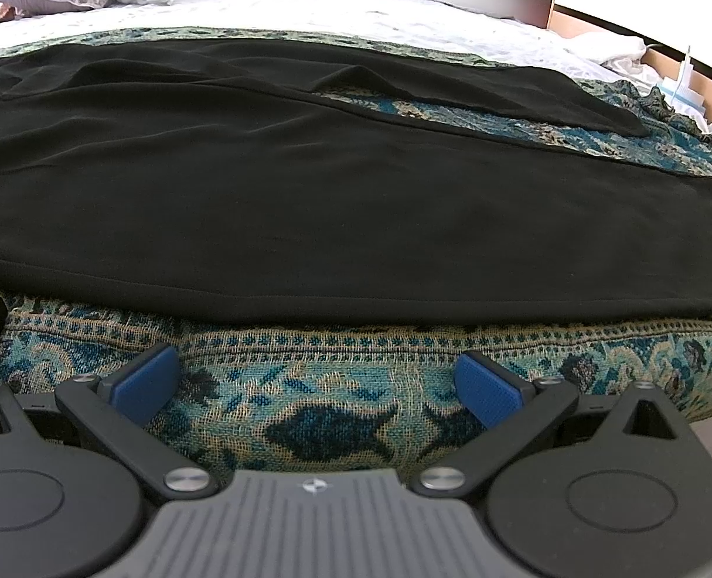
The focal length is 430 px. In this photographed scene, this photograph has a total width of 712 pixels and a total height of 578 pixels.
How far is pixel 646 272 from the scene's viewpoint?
228 mm

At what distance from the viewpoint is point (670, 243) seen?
26.1cm

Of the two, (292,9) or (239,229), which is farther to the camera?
(292,9)

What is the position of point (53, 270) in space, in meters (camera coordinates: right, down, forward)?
(-0.127, -0.005, 0.153)

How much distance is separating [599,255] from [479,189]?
3.42 inches

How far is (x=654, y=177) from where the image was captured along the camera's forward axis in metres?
0.355

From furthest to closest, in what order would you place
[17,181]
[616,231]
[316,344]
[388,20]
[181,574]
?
[388,20]
[616,231]
[17,181]
[316,344]
[181,574]

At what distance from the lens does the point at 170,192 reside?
0.689 ft

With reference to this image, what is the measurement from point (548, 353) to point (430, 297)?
0.180 feet

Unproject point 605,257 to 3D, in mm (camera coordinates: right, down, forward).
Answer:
(149, -15, 231)

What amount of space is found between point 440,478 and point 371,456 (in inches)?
3.04

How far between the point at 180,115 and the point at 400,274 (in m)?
0.206

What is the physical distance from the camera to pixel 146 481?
0.183 feet

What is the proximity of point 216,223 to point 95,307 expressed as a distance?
72 millimetres

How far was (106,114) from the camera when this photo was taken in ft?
0.886

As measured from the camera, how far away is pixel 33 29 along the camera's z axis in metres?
0.630

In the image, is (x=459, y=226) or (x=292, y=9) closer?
(x=459, y=226)

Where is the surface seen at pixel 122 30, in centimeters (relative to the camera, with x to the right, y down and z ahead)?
(-37.1, -41.2, 54.3)

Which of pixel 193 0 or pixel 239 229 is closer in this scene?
pixel 239 229

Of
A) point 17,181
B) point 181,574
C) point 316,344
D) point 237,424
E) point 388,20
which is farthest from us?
point 388,20

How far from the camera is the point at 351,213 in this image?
0.221 m

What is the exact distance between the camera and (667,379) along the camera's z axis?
0.168 m

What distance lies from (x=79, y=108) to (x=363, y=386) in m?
0.307
